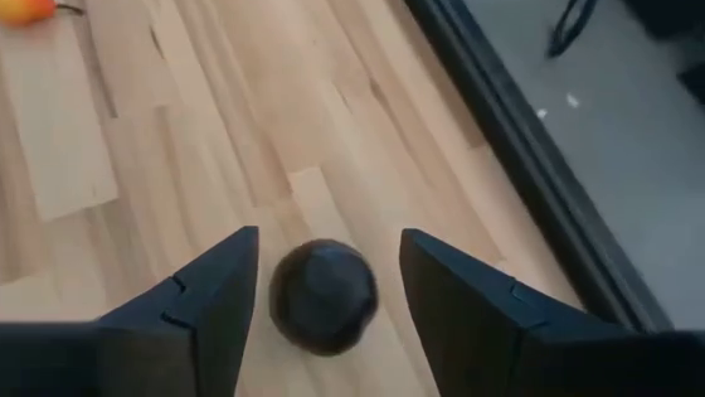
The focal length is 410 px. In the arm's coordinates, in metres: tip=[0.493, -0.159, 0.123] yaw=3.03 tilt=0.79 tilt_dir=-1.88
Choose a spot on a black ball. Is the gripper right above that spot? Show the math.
Black ball: at (324, 296)
Where the gripper would land: (281, 290)
Offset right in the picture ≈ 0.019 m
Offset up in the picture ≈ -0.003 m
Picture right, in the arm's axes = (cos(yaw), sin(yaw)) = (cos(3.03), sin(3.03)) = (-0.994, 0.111)
Picture up, in the arm's axes = (-sin(yaw), cos(yaw)) = (-0.111, -0.994)
Move = offset right × picture right + offset up × picture up = 0.019 × (-0.994, 0.111) + (-0.003) × (-0.111, -0.994) = (-0.019, 0.005) m
New position = tip + move = (0.493, -0.159) + (-0.019, 0.005) = (0.474, -0.154) m
Length of the move = √((-0.019)² + 0.005²) = 0.01965 m
Lined up (within 0.02 m)? 0.01965 < 0.02, so yes
